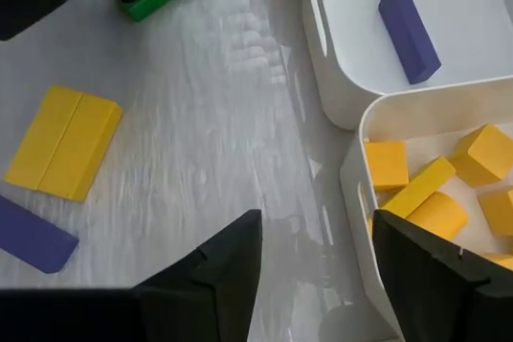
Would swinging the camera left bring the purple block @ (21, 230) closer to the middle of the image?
yes
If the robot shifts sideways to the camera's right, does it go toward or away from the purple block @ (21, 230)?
away from
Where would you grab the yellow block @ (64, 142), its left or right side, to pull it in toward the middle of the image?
right
